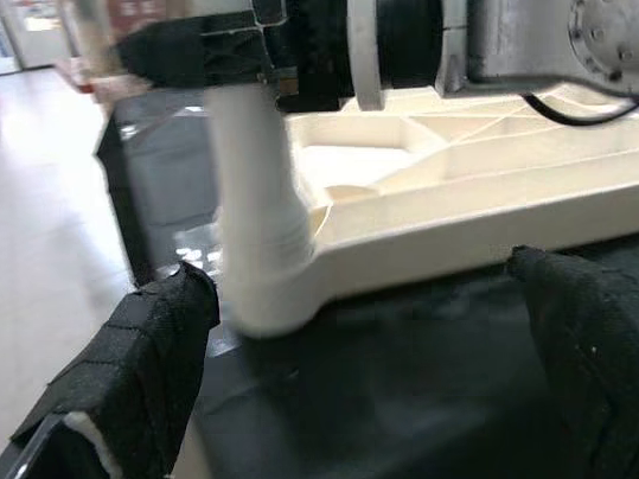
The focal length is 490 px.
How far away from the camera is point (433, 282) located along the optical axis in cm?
27.8

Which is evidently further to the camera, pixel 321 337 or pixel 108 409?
pixel 321 337

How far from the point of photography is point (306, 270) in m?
0.248

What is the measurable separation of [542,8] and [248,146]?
0.125 m

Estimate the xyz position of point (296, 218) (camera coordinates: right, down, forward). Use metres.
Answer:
(-0.011, -0.010, 0.238)

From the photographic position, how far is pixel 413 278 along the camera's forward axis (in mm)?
276

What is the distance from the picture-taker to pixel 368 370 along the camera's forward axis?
0.751 feet

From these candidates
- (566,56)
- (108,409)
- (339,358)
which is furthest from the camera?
(339,358)

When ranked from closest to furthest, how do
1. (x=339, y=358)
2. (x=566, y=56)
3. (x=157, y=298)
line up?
(x=157, y=298) < (x=566, y=56) < (x=339, y=358)

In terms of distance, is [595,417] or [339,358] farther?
[339,358]

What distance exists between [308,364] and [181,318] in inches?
6.28

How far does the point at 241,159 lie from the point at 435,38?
95mm

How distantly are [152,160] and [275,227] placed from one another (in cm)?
33.9

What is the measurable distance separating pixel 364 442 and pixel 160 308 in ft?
0.471

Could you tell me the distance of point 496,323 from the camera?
0.245 metres

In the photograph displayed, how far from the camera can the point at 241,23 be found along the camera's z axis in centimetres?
17.3

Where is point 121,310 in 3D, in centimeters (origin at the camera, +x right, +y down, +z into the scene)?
(-3.3, 1.2, 8.1)

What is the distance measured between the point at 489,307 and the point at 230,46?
0.183 metres

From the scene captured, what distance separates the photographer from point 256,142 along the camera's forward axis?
20.8 centimetres

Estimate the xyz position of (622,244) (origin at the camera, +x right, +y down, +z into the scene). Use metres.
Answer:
(0.192, 0.003, 0.294)

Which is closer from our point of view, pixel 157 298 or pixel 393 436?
pixel 157 298

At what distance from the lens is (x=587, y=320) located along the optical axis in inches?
3.00

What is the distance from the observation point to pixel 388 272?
26.9cm
